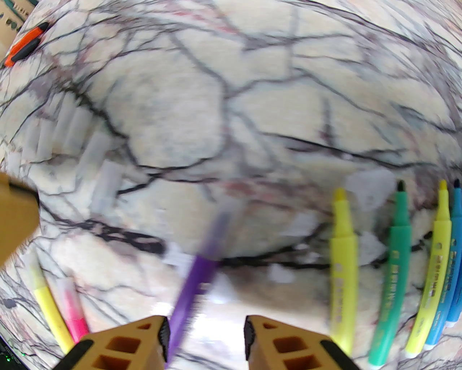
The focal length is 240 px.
What distance along the pointing axis separates the jaws from the purple pen at [201, 274]? Reply in plain English.
Looks like 1.5 inches.
Looking at the fingertips, which is closer: the yellow pen at [344, 242] or the pink pen at [73, 312]? Reply in plain English.
Should be the yellow pen.
How far are the tips of the gripper jaws from the green pen at [401, 230]? Reply in plain English.
The fingertips are 4.2 inches from the green pen at [401, 230].
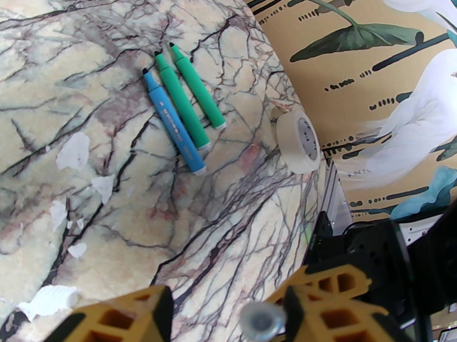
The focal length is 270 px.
What distance along the pointing axis separates the jaws from the dark green pen at [183, 64]? Reply in plain English.
Looks like 9.8 inches.
How far are the tips of the gripper jaws from the tape roll at [297, 139]? Reply in plain English.
The fingertips are 14.6 inches from the tape roll at [297, 139].
